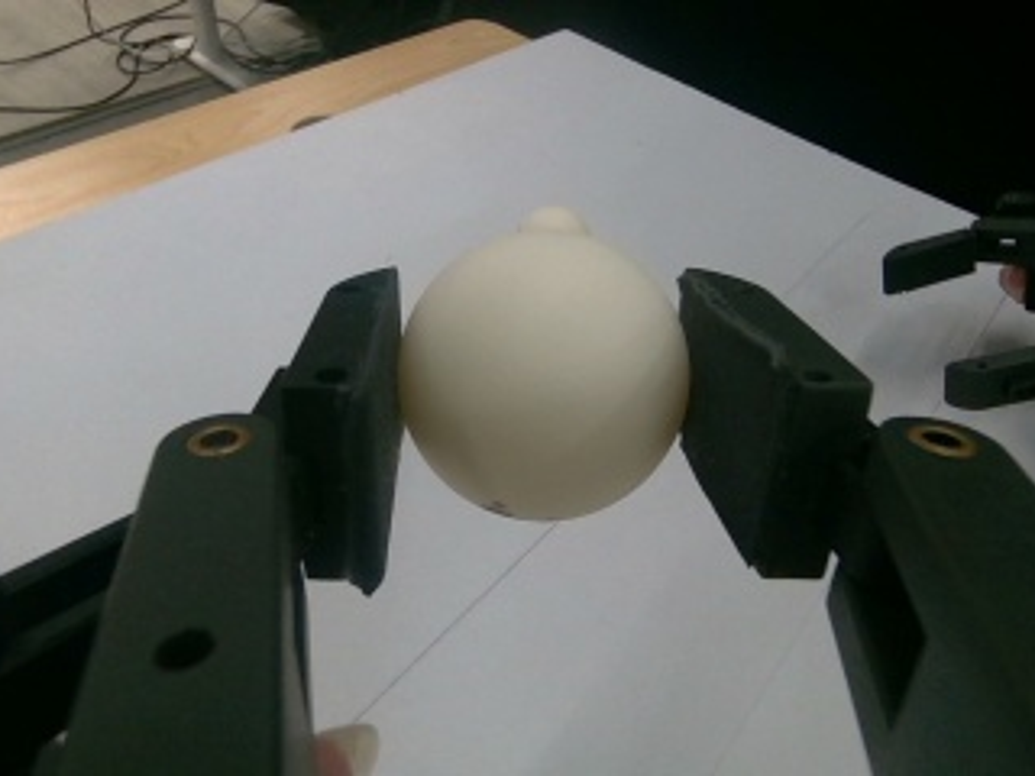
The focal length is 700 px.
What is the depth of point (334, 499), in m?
0.082
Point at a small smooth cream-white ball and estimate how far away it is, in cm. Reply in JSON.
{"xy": [544, 363], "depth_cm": 9.4}
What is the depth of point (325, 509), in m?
0.083
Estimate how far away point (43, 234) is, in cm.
35.3
